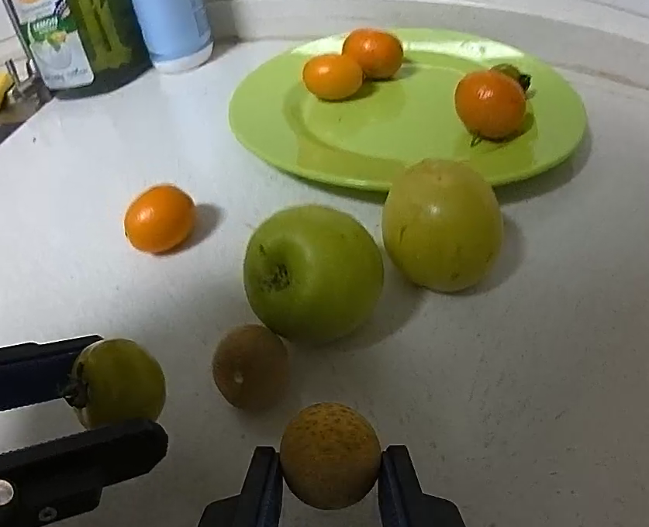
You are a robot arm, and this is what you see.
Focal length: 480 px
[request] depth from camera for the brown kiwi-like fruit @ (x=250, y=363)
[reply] About 15.2 cm.
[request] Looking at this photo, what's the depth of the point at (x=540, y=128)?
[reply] About 25.1 cm.
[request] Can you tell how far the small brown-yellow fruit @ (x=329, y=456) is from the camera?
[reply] About 10.5 cm.
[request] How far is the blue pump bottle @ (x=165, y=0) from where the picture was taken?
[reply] About 34.8 cm.
